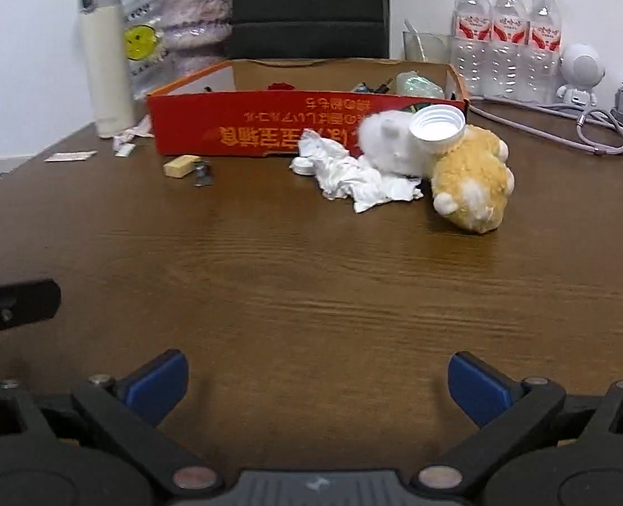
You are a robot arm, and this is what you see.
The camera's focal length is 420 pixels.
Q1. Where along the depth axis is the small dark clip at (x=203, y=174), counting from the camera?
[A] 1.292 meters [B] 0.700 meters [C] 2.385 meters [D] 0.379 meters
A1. [D]

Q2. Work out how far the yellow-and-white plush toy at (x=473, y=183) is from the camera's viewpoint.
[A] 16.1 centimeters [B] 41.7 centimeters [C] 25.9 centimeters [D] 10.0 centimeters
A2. [C]

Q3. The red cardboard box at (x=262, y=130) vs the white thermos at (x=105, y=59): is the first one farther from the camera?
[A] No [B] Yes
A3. [A]

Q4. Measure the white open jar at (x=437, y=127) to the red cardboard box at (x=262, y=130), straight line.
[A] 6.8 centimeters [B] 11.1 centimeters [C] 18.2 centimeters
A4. [C]

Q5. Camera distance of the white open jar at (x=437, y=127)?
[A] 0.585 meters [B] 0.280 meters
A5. [B]

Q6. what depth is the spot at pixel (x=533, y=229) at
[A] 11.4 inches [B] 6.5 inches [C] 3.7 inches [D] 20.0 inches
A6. [A]

